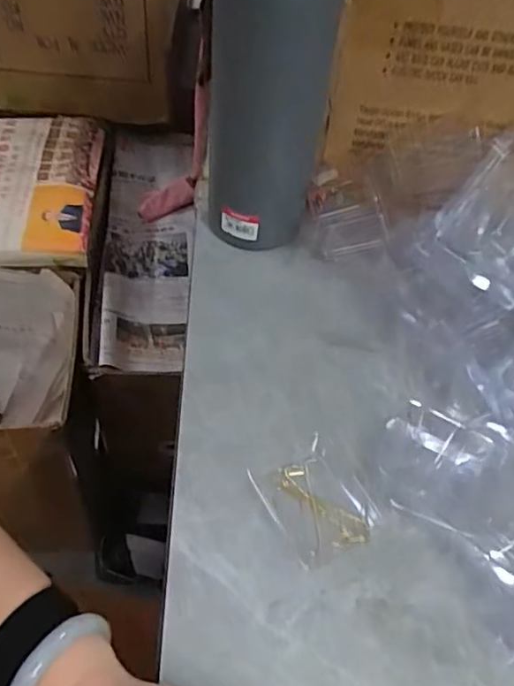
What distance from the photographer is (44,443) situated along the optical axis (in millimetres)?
798

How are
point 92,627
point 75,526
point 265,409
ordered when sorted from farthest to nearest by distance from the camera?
point 75,526
point 265,409
point 92,627

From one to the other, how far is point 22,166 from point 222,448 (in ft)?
2.584

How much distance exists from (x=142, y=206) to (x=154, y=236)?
0.226 feet

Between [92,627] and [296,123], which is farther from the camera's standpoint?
[296,123]

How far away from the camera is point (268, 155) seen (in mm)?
580

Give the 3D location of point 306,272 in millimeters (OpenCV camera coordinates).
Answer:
(39, -56, 498)

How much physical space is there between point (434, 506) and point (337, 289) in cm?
18.5

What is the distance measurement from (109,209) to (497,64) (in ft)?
2.472

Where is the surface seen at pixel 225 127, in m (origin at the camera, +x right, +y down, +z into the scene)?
(-0.029, -0.195, 0.561)

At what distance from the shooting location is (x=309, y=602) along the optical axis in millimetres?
350

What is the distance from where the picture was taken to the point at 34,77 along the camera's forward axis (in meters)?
1.092

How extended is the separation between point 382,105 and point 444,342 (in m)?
0.205

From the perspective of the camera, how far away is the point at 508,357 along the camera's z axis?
17.02 inches

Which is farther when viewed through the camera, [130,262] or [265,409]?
[130,262]

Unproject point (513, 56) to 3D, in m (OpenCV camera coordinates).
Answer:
(0.190, -0.212, 0.469)

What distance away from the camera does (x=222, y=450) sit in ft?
1.351

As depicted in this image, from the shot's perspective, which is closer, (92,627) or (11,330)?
(92,627)

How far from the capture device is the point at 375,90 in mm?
500

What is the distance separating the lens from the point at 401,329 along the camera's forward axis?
46.6 cm

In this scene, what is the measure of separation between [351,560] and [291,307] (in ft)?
0.657

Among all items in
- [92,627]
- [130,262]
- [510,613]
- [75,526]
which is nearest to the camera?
[92,627]

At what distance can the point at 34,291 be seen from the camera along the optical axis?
0.952 m
